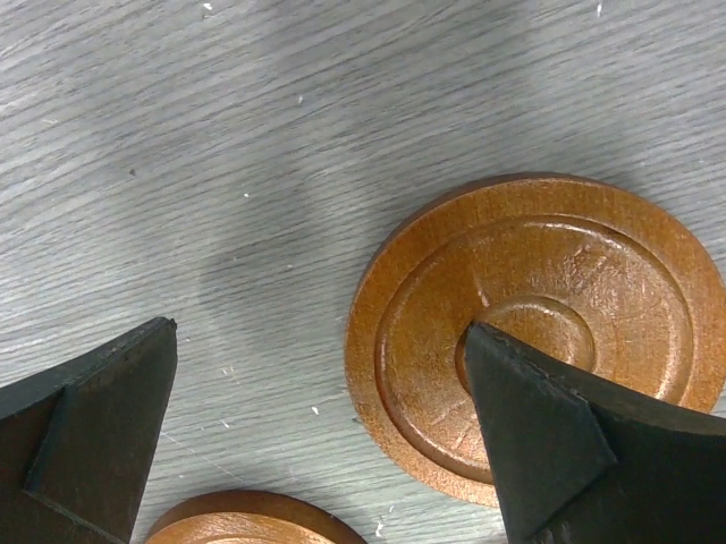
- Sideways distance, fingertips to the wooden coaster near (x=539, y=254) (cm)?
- 6.2 cm right.
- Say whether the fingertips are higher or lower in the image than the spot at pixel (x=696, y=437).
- Higher.
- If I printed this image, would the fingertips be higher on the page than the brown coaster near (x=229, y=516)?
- Yes.
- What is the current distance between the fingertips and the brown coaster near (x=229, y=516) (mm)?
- 86 mm.
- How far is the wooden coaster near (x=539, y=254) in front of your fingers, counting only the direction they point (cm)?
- 1.0 cm.
